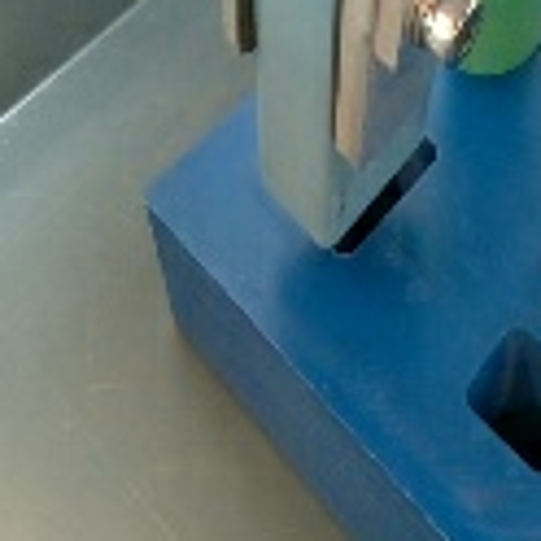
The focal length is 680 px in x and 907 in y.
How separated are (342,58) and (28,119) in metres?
0.214

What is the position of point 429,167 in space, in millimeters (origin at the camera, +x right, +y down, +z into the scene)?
(47, -23, 200)

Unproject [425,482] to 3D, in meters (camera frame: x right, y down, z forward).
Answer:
(0.035, 0.035, 0.154)

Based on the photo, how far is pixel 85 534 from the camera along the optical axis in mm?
210

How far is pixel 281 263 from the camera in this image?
0.616 ft

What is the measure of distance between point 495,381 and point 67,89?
219 millimetres

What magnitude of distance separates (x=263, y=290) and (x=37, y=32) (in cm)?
18.4

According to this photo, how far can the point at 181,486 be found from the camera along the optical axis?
0.704 ft

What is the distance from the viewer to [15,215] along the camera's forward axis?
27.6 centimetres

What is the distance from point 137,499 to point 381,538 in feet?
0.255

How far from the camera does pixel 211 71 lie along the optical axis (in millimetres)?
308

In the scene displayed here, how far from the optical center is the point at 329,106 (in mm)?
141

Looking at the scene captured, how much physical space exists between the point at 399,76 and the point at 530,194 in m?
0.070

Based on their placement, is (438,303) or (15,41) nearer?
(438,303)

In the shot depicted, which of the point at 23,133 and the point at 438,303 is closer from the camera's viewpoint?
the point at 438,303

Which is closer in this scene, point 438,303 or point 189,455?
point 438,303

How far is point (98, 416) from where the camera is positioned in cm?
22.9

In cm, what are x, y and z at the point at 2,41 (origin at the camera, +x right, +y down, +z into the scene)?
(-11.9, -7.7, 29.9)

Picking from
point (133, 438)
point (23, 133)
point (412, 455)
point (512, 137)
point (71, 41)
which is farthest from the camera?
point (71, 41)

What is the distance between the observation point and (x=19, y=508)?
0.710 feet

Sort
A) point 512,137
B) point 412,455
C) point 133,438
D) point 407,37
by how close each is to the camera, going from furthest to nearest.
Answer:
point 133,438 → point 512,137 → point 412,455 → point 407,37

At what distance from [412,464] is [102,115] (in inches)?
7.80

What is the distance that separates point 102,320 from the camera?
9.73 inches
